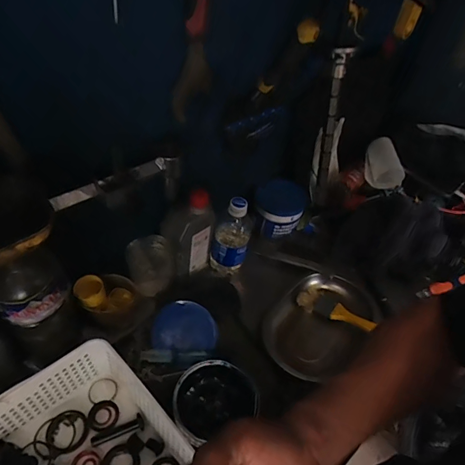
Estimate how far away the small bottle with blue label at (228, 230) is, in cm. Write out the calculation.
Opposite edges: (241, 197), (222, 272)
Actual size ≈ 13.4 cm
Size in pixels = √((241 - 222)² + (272 - 197)²) = 77 px
Focal length ≈ 390 px
Distance from the camera = focal length × actual size / size in pixels = 390 × 13.4 / 77 = 67.9 cm
